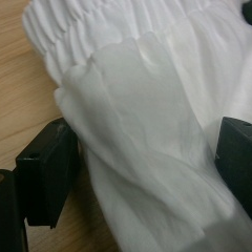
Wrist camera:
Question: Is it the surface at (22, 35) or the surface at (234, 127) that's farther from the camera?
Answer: The surface at (22, 35) is the more distant one.

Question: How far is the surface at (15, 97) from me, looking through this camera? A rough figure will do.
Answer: Around 12 cm.

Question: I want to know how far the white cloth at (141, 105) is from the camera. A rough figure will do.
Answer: Roughly 11 cm.

